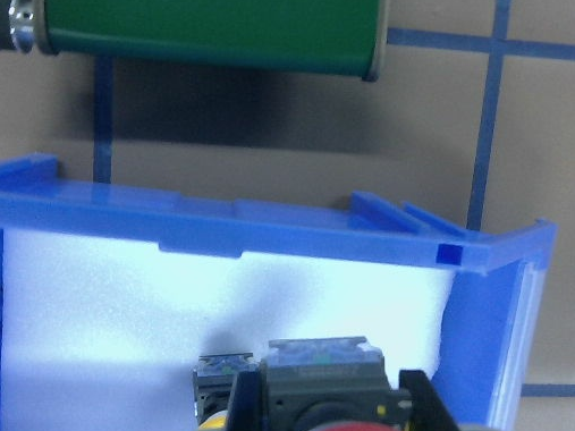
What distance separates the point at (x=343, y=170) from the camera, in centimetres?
33.2
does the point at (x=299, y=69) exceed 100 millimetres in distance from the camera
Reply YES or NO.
YES
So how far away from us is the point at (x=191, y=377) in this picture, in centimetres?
32.7
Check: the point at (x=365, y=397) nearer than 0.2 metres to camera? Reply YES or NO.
YES
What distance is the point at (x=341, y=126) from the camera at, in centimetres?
32.7
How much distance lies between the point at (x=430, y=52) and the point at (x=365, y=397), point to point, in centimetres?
24.7
